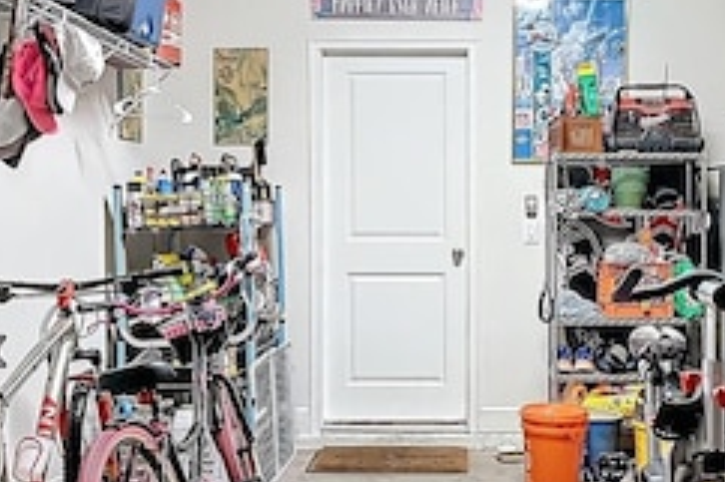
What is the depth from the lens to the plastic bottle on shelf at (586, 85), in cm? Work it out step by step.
Opposite edges: (586, 60), (589, 117)
Actual size across the line of sight: about 29.5 cm
Size in pixels = sqrt((589 - 586)^2 + (117 - 60)^2) = 57 px
Focal length: about 970 px
Distance from the camera = focal length * actual size / size in pixels = 970 * 29.5 / 57 = 502.0 cm
